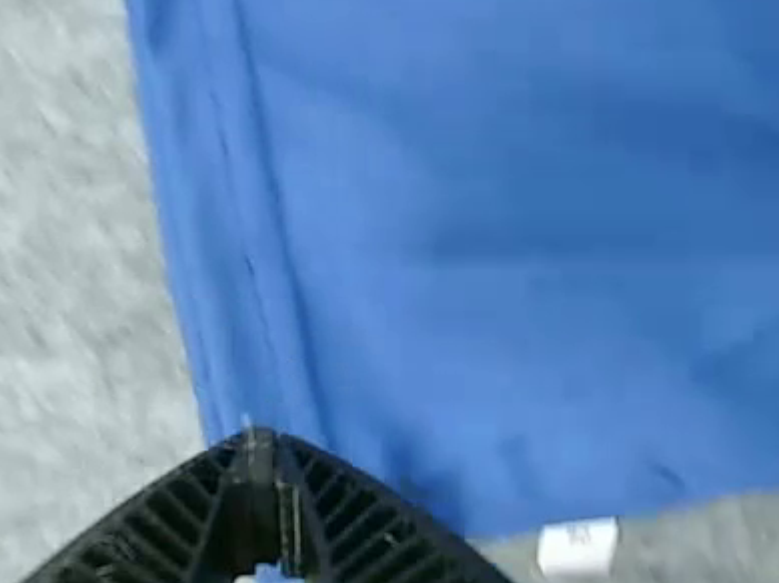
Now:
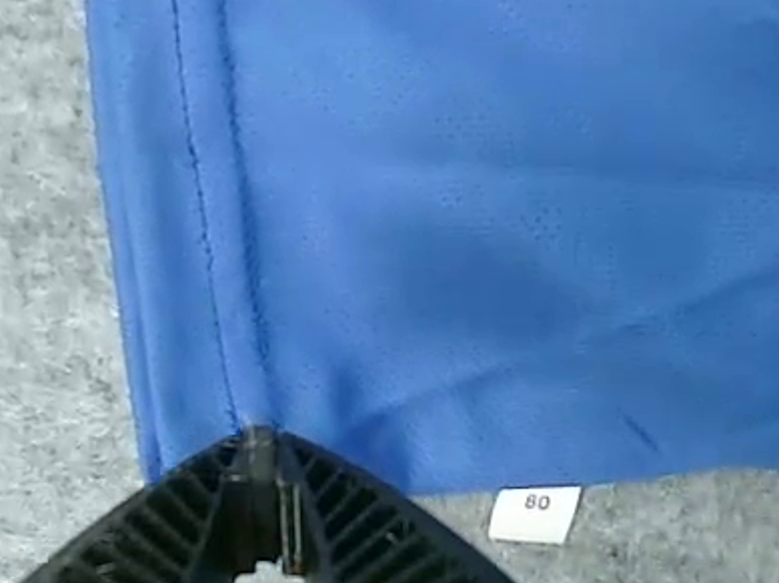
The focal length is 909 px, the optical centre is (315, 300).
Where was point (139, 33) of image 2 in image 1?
[193, 168]
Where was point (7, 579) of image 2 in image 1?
out of view
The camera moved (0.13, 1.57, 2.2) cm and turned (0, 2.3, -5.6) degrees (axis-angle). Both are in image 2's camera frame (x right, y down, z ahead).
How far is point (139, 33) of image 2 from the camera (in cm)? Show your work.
Same point in image 1: (193, 168)
Lens distortion: small
Without the rotation = (193, 168) rotated by (0, -2.3, 5.6) degrees = (169, 154)
Parallax in y = 154 - 33 = 121 px
Pixels from centre = 154 - 300 = -146 px
Depth = (focal length × move down - pixels from centre × move ahead) / parallax = (909 × 1.57 - (-146) × 2.2) / 121 = (1427.13 - (-321.2)) / 121 = 1748.33 / 121 = 14.4 cm
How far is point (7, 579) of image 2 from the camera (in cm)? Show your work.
Same point in image 1: out of view, so can't triangulate
Depth by eye ≈ 17.5 cm
